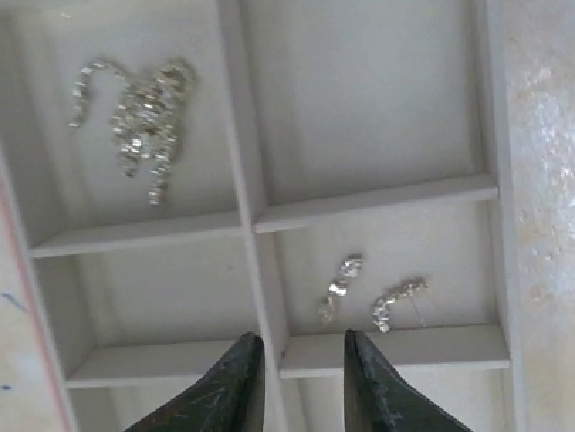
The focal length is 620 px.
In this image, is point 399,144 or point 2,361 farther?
point 2,361

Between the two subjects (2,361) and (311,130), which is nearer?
(311,130)

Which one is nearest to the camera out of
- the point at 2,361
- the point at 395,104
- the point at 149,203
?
the point at 395,104

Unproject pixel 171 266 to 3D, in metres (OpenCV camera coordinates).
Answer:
(-0.044, 0.019, 0.236)

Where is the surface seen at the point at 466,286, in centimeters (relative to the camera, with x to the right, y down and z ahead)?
(6.3, 2.5, 21.2)

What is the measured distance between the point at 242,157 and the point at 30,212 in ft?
0.26

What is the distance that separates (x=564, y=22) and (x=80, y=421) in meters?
0.22

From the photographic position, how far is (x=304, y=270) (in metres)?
0.23

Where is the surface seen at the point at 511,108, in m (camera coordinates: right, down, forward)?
(0.074, -0.035, 0.201)

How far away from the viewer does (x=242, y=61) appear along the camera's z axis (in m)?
0.21

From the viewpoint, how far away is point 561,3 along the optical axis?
191 millimetres

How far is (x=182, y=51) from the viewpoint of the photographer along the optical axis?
0.21 meters

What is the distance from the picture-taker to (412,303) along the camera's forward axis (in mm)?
218

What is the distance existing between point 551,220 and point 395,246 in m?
0.05

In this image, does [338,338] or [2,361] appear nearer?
[338,338]

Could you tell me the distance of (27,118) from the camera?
22.2cm

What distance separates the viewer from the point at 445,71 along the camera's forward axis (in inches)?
7.84

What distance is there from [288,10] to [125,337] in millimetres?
139

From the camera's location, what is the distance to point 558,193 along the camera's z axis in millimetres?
203

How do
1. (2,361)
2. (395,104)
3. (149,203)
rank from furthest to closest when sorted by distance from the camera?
(2,361) → (149,203) → (395,104)

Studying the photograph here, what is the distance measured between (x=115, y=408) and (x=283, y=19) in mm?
166

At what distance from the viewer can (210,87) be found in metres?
0.22

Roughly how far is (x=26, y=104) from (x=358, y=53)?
117mm
